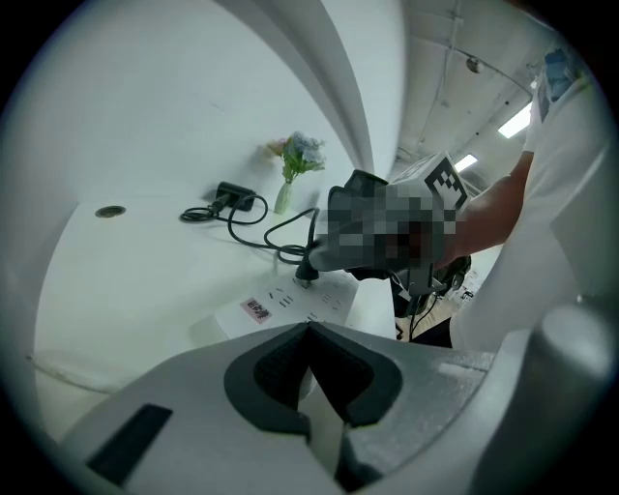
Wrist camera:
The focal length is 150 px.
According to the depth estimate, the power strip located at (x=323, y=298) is 172 millimetres from the camera.
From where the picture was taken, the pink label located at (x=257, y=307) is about 122 millimetres away.
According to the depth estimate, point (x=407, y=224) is 121 millimetres from the camera.
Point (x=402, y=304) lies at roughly 1009 millimetres from the camera.
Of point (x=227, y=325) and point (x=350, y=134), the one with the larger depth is point (x=350, y=134).
